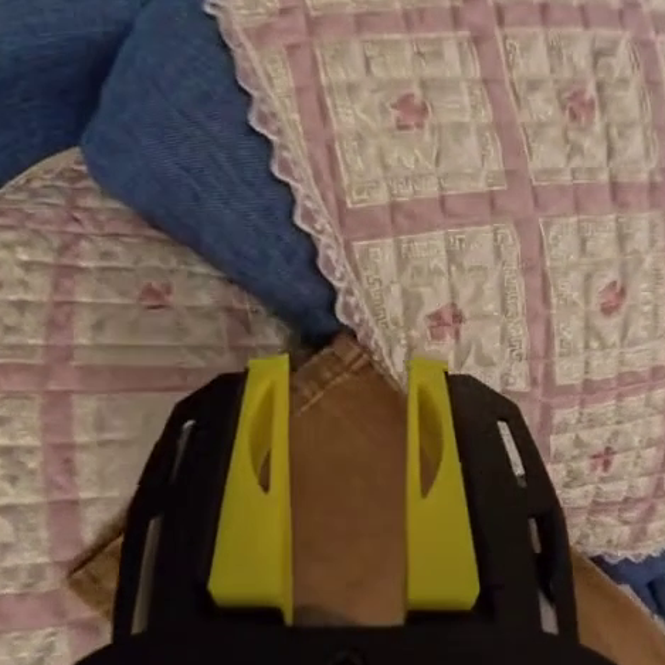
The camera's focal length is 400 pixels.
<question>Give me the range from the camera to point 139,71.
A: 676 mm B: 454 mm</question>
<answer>B</answer>
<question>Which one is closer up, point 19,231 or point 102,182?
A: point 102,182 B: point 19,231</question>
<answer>B</answer>
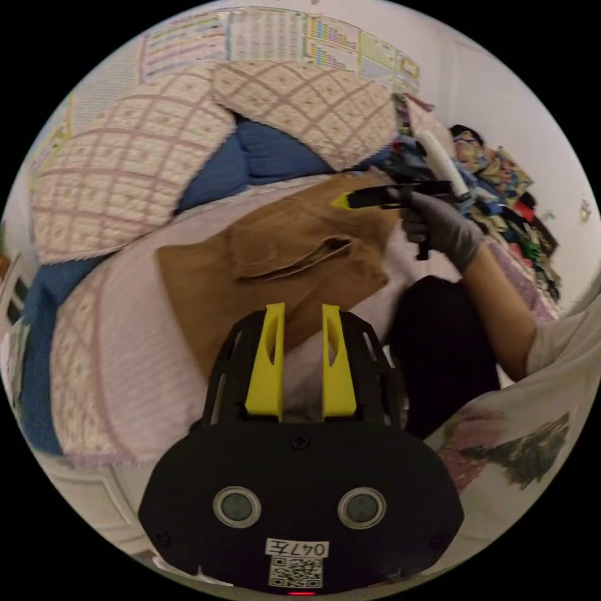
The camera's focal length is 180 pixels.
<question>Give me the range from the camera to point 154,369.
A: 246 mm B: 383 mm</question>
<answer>B</answer>
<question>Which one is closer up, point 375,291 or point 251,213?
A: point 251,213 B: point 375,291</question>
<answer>B</answer>
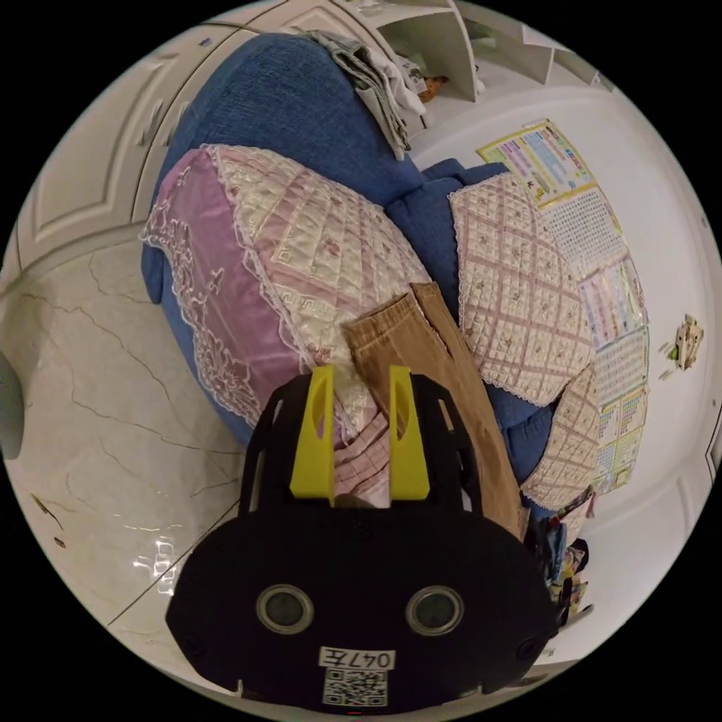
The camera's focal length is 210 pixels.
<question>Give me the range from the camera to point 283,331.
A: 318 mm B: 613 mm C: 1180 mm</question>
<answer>A</answer>
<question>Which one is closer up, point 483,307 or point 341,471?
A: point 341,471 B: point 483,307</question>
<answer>A</answer>
